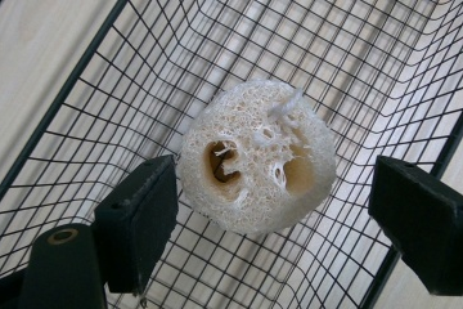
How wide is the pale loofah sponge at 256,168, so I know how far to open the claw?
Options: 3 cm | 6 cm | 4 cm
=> 6 cm
